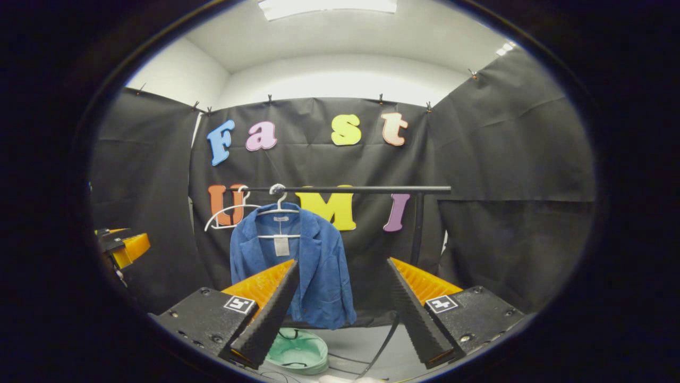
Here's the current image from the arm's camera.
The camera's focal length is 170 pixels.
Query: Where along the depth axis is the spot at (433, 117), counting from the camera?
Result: Approx. 101.8 cm
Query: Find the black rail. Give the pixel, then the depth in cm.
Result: (366, 189), 39.2 cm
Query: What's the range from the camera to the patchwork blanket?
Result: No patchwork blanket in view, so I can't say.
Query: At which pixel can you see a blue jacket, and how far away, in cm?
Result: (319, 272), 54.4 cm
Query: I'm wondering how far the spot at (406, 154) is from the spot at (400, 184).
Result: Approx. 24.9 cm
